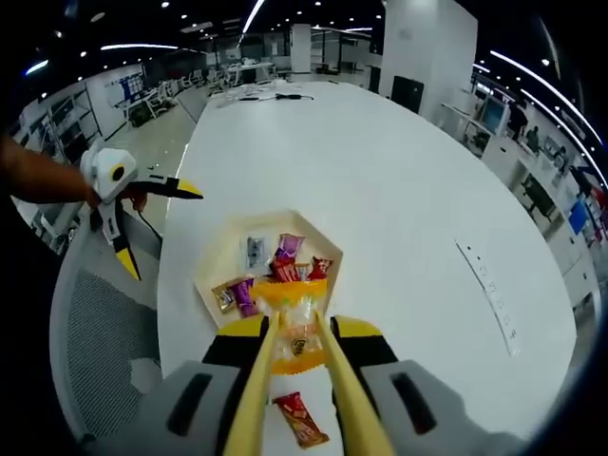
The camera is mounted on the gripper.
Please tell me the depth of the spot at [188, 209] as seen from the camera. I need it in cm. ~38.8 centimetres
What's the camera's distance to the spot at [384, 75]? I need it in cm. ~221.0 centimetres
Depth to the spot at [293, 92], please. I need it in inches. ~39.0 inches
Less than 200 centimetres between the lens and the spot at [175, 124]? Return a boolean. false
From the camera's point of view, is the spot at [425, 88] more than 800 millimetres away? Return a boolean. true
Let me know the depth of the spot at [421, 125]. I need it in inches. ~30.0 inches
